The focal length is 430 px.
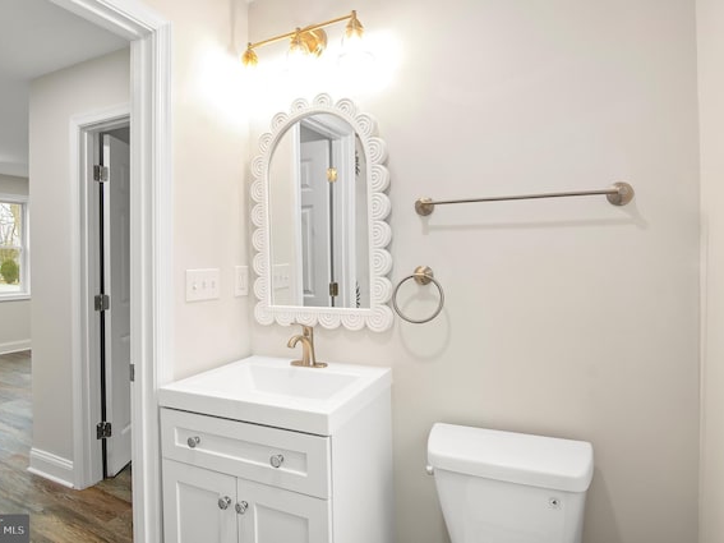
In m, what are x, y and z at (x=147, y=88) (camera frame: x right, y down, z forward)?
(-0.73, -0.62, 1.46)

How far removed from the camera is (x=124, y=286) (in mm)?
2696

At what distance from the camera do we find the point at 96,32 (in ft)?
6.83

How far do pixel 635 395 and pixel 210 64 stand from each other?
1.87 metres

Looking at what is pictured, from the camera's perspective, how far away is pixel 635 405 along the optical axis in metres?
1.32

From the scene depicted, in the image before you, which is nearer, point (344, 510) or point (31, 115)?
point (344, 510)

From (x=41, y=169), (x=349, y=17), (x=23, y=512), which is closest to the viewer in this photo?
(x=349, y=17)

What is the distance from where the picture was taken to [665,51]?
4.18 feet

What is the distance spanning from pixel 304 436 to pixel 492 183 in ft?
3.27

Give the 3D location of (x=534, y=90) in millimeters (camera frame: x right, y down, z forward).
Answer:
(554, -584, 1416)

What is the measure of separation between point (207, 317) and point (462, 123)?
1.18 metres

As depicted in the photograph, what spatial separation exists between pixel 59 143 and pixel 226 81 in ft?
4.60

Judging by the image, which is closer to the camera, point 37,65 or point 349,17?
point 349,17

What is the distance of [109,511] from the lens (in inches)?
86.9

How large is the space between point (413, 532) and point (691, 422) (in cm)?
97

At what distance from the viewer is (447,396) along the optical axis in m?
1.54

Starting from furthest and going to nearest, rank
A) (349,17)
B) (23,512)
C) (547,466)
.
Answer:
(23,512)
(349,17)
(547,466)

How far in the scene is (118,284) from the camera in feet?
8.62

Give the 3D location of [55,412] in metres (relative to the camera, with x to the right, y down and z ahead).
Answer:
(-1.81, 0.83, 2.52)

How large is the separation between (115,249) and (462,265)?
7.11 ft

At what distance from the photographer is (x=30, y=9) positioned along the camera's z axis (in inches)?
73.9

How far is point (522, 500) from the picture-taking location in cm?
120

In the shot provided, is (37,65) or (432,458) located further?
(37,65)
